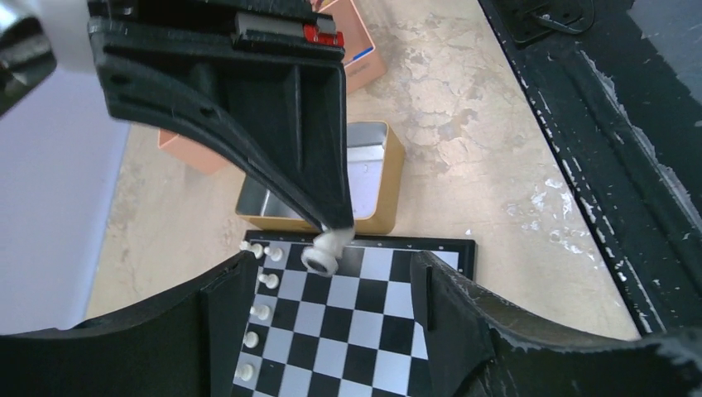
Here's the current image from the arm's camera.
- how far do the fingers have to go forward to get to the board located at column 339, row 347
(in centimetres)
- About 4.5 cm
